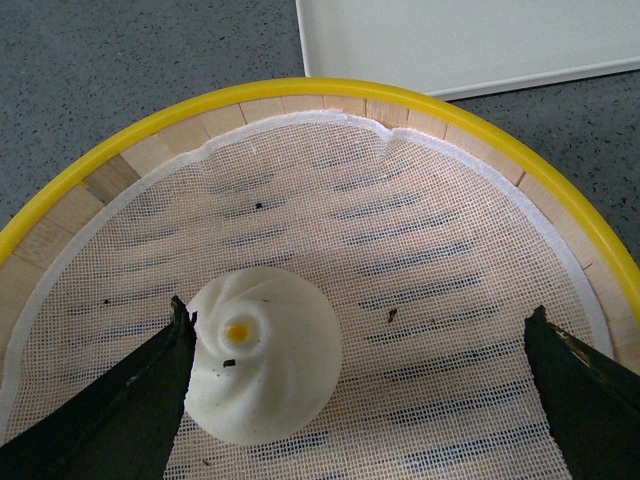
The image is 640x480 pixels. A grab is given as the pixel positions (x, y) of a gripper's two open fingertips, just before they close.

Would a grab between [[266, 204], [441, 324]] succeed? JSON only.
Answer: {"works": false, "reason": "misses"}

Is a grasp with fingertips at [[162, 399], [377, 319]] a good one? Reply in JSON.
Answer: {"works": true}

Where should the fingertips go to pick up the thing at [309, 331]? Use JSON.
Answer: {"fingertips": [[187, 457], [335, 269]]}

